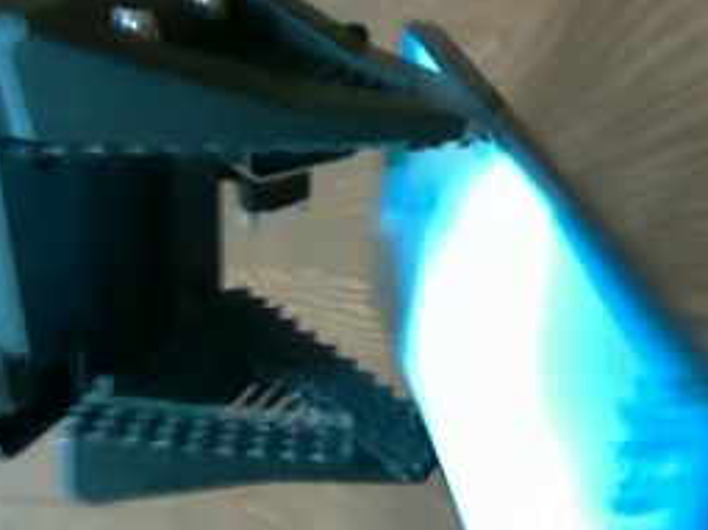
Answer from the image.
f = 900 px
Depth of the surface at (x=370, y=403) from the viewer? about 20.8 centimetres
is the surface at (x=487, y=337) more distant from the lens than the surface at (x=267, y=256)
Reply YES or NO. NO
what is distance of the surface at (x=226, y=117) to the camera about 15.7 centimetres
How far is the surface at (x=1, y=173) from where the picture was taken? about 16.8 centimetres
Distance between the surface at (x=1, y=173) and the surface at (x=451, y=511) please about 27.2 centimetres
Work out how far the surface at (x=370, y=403) is from the surface at (x=342, y=15). about 49.1 centimetres
What is the depth value of the surface at (x=342, y=15)? about 65.3 centimetres
